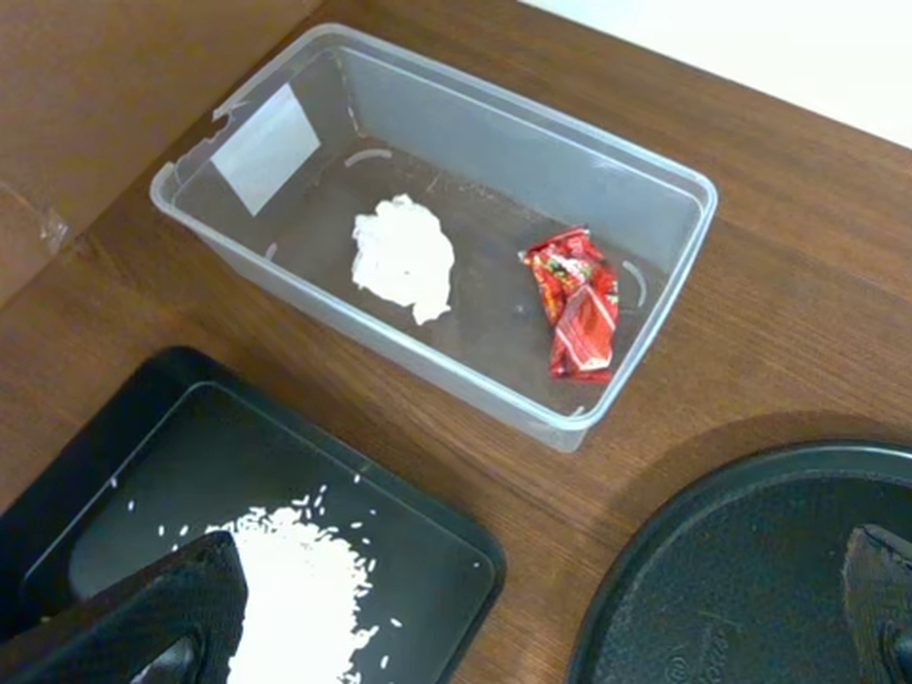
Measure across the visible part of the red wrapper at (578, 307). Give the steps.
Physical size ≈ 5.2 cm
Opposite edges: (546, 315), (617, 298)
Size in pixels = √((617 − 546)² + (315 − 298)²) = 73 px
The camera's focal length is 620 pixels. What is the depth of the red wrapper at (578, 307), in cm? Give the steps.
Distance from the camera = focal length × physical size ÷ size in pixels = 620 × 5.2 ÷ 73 = 44.2 cm
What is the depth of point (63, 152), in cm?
44.3
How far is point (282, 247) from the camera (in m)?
0.471
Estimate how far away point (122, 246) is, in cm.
47.7
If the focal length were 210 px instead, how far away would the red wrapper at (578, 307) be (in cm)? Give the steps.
Distance from the camera = focal length × physical size ÷ size in pixels = 210 × 5.2 ÷ 73 = 15.0 cm
